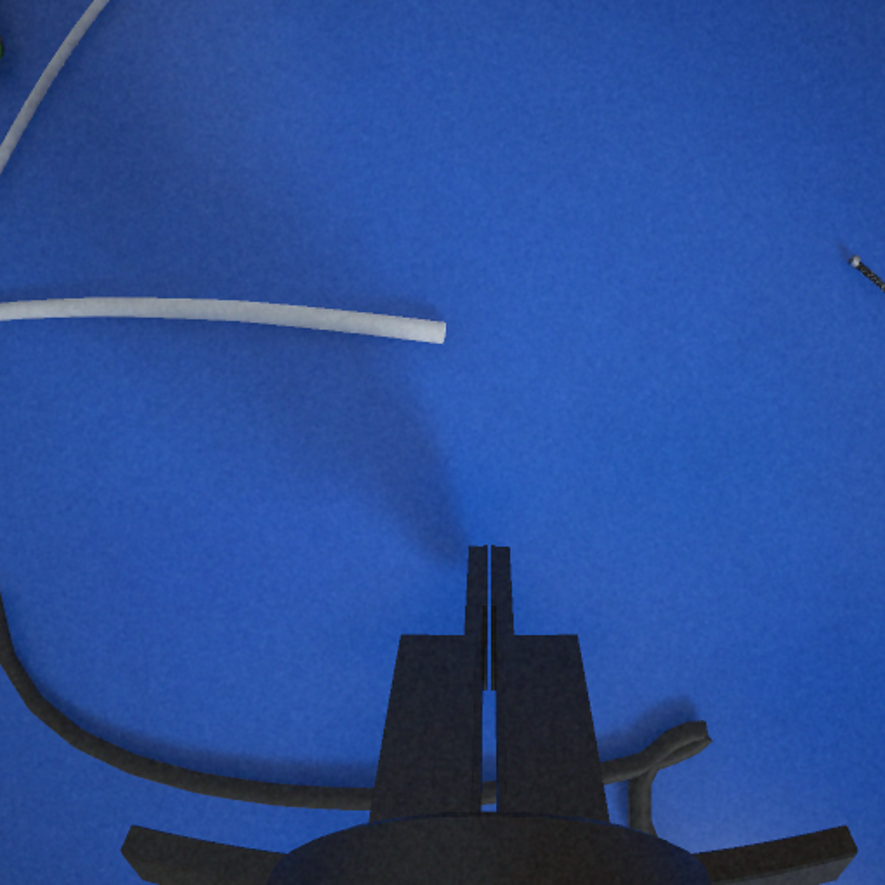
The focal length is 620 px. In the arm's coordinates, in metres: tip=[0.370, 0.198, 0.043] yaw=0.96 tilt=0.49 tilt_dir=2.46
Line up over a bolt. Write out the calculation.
Bolt: at (868, 275)
Spot straight below the gripper: (486, 578)
Gap right in the image ≈ 0.119 m
Gap up in the image ≈ 0.088 m
Image right, in the arm's axes = (cos(yaw), sin(yaw)) = (cos(0.96), sin(0.96)) = (0.574, 0.819)
Image up, in the arm's axes = (-sin(yaw), cos(yaw)) = (-0.819, 0.574)
Move = gap right * image right + gap up * image up = 0.119 * (0.574, 0.819) + 0.088 * (-0.819, 0.574) = (-0.004, 0.148) m
Target = tip + move = (0.370, 0.198) + (-0.004, 0.148) = (0.366, 0.346) m
Length of the move = sqrt((-0.004)^2 + 0.148^2) = 0.148 m
Lined up before moving (within 0.02 m)? 0.148 >= 0.02, so no
